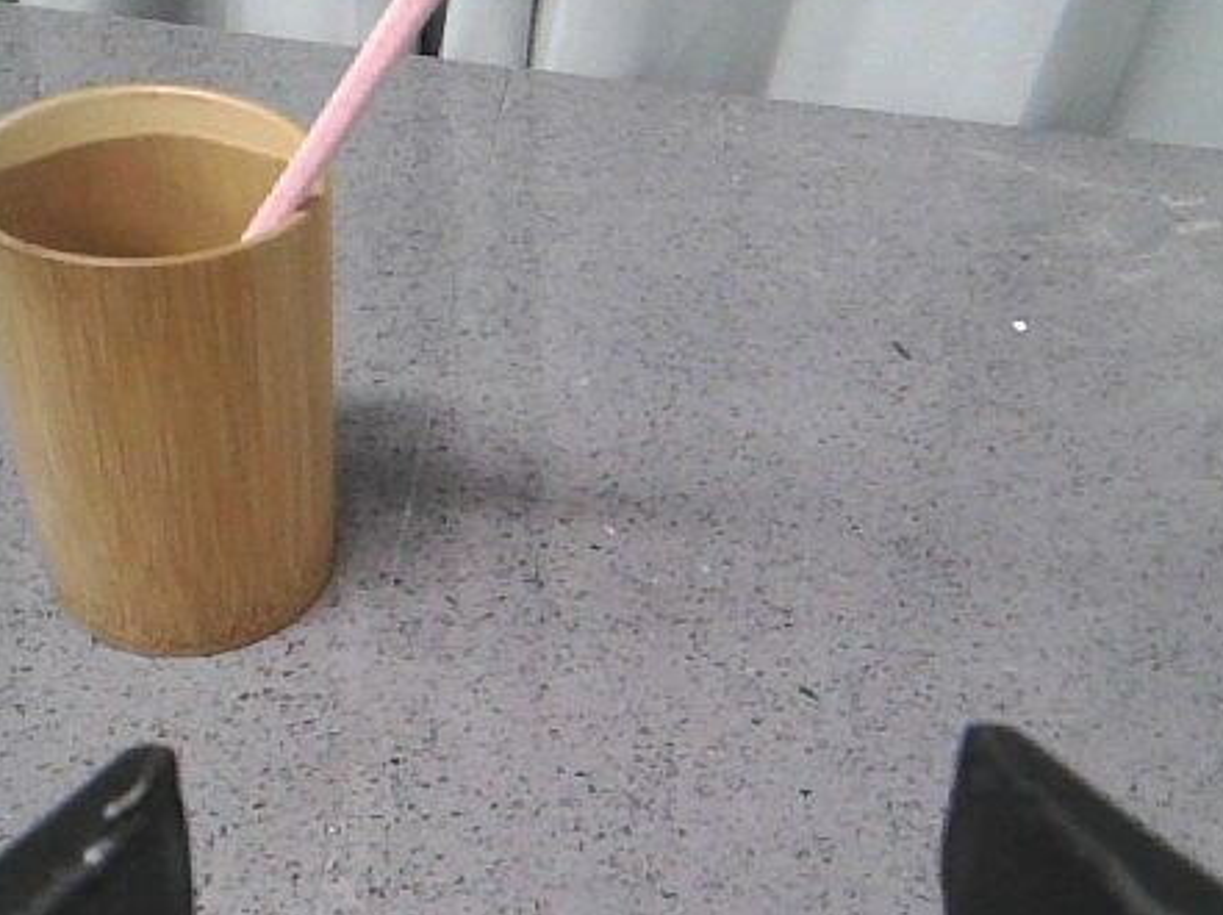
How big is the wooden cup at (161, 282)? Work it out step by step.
Physical size ≈ 14.5 cm
Opposite edges: (111, 88), (254, 638)
Size in pixels = sqrt((254 - 111)^2 + (638 - 88)^2) = 568 px
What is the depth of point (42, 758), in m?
0.343
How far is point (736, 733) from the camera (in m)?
0.371
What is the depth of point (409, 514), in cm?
42.1
